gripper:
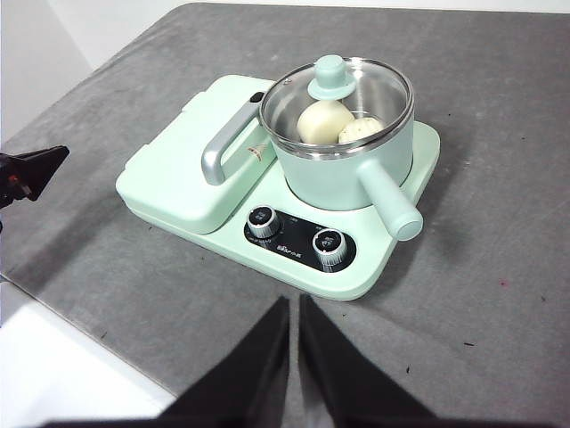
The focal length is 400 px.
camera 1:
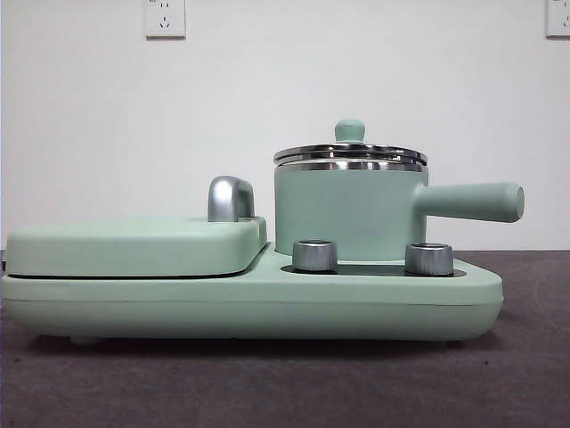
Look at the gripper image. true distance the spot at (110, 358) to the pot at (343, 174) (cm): 33.2
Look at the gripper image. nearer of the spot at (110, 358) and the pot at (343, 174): pot at (343, 174)
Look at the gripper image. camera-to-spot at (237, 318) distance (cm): 45.2
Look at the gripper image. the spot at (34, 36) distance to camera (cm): 131.2
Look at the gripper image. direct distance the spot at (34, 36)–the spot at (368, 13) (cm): 112.9
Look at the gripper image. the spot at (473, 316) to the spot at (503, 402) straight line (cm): 7.9
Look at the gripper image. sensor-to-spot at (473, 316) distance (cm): 39.5
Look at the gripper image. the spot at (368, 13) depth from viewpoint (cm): 80.8
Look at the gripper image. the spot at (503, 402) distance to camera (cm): 34.3
